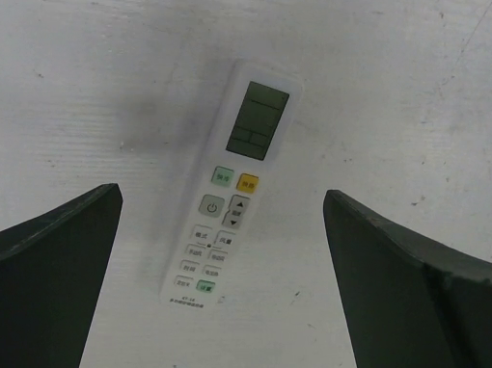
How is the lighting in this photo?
Dim and greyish

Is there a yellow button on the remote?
Yes, there is a yellow button just below the screen.

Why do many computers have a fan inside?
The fan moves air over hot parts so the computer doesn't overheat.

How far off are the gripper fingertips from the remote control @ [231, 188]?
5.4 cm

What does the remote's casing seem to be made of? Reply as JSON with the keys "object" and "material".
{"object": "remote casing", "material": "plastic"}

